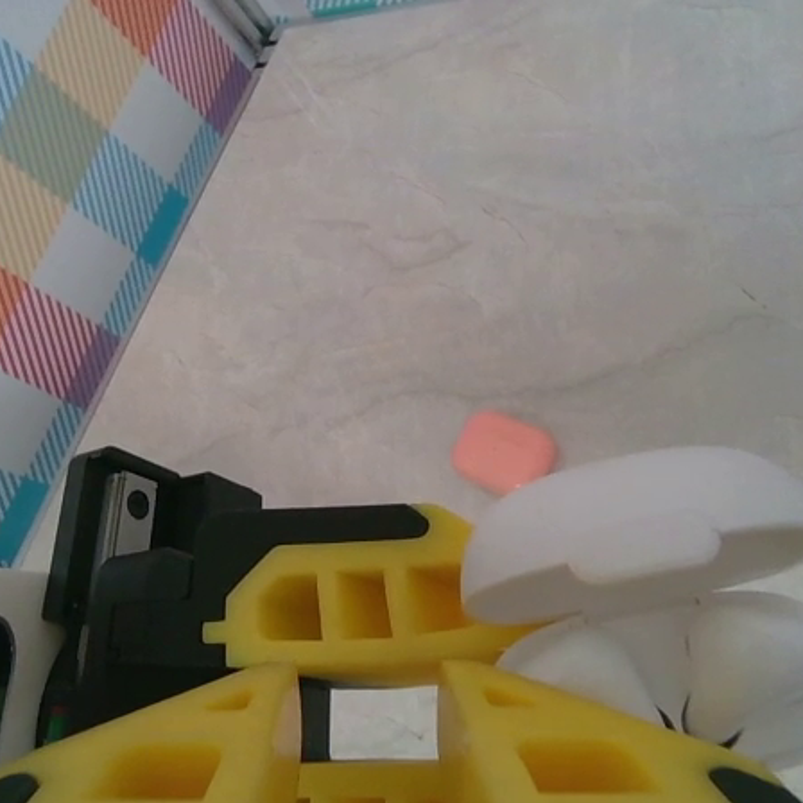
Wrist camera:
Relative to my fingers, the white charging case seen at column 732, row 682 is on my right.
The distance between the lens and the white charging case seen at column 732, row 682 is 0.085 meters.
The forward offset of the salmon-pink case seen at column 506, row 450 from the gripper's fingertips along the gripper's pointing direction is 0.296 meters.
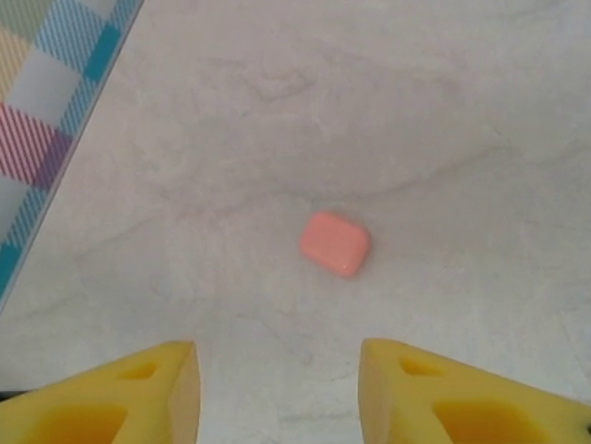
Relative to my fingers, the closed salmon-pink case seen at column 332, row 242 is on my right.
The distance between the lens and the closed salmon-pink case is 0.470 meters.
